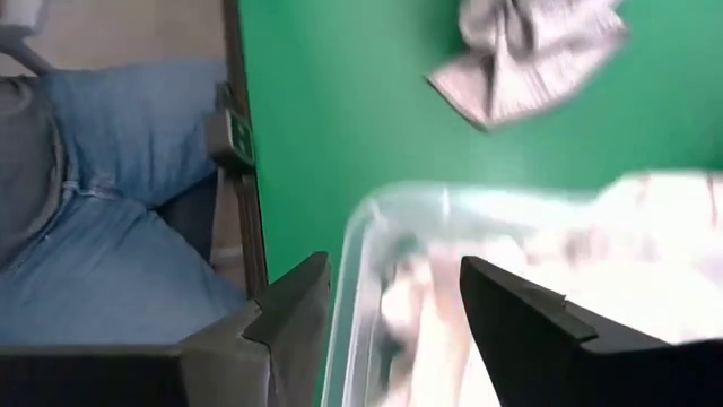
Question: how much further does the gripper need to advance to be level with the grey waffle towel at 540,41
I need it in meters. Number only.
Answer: 0.318

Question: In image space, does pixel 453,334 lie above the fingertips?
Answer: no

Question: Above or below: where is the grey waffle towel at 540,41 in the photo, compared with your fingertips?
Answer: above

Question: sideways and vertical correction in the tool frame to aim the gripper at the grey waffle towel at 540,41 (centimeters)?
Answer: 17.2 to the right; 8.2 up

